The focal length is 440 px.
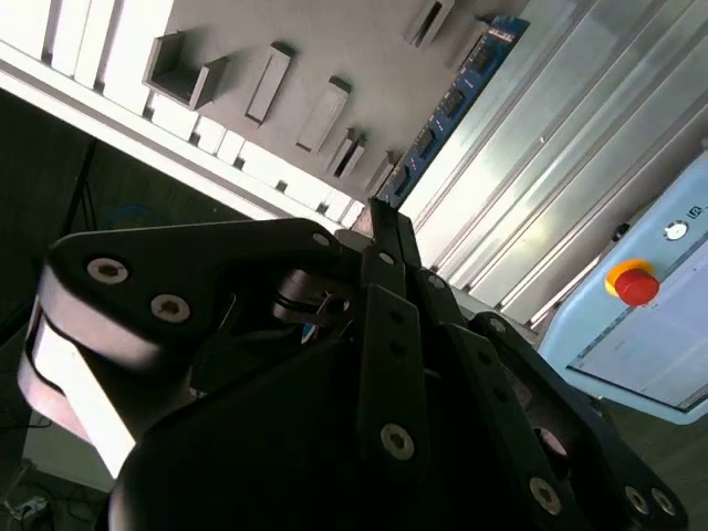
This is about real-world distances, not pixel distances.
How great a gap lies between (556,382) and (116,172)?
1.365 meters

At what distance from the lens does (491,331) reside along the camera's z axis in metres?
0.121

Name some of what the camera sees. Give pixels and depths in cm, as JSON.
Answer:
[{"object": "red button", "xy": [635, 283], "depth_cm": 33.6}]

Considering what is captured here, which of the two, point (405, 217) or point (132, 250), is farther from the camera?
point (405, 217)

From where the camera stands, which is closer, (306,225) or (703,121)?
(306,225)

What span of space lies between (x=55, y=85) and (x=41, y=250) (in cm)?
132.4

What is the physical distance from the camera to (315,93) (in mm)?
325

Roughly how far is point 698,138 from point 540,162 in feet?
0.387

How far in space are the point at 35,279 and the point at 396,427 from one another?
1.776m

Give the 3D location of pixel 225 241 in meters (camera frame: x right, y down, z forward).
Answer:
(-0.028, -0.004, 0.097)

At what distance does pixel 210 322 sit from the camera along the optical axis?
0.077 metres

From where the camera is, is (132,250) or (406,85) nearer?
(132,250)

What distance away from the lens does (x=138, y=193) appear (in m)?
1.265

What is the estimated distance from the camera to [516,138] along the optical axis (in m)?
0.342

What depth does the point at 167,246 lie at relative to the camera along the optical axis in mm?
87

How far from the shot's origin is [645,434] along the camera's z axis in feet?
6.093

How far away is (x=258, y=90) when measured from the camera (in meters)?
0.317

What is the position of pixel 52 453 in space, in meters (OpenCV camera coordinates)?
(-1.253, 0.798, 1.809)
